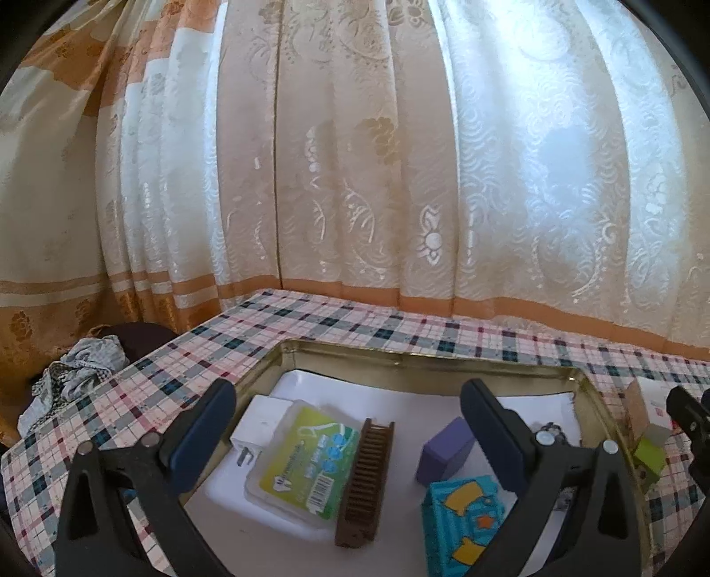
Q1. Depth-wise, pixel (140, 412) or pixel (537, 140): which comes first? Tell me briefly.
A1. The nearer one is pixel (140, 412).

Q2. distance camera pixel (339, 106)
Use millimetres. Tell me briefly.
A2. Roughly 323 millimetres from the viewpoint.

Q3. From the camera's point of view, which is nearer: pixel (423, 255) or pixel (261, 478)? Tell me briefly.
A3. pixel (261, 478)

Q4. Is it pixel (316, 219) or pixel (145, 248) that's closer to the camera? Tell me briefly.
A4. Pixel (316, 219), I think.

